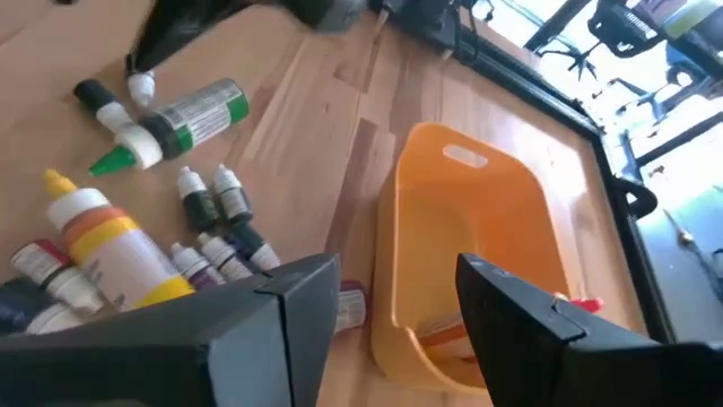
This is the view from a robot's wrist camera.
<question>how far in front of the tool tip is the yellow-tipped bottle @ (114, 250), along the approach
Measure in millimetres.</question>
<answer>80 mm</answer>
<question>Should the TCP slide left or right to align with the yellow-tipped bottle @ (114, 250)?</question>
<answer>left</answer>
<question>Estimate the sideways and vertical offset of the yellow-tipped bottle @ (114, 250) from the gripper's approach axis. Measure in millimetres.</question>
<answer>left 149 mm and down 38 mm</answer>
